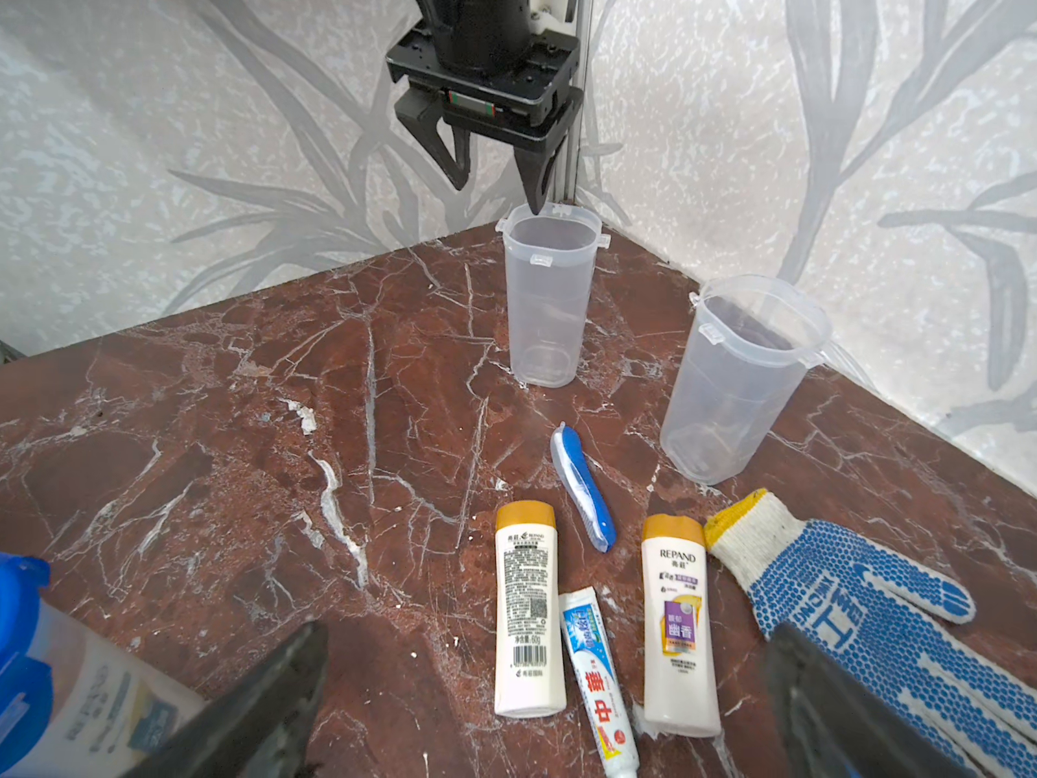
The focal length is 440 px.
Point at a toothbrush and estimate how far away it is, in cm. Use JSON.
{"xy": [567, 447], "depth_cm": 35.8}
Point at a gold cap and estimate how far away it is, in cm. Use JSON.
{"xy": [662, 525], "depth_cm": 30.9}
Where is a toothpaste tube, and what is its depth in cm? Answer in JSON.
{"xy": [584, 633], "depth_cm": 27.1}
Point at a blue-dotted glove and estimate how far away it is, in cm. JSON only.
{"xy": [818, 579], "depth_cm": 30.3}
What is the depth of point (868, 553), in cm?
31.8
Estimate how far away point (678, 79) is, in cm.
52.4
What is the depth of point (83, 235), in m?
0.452
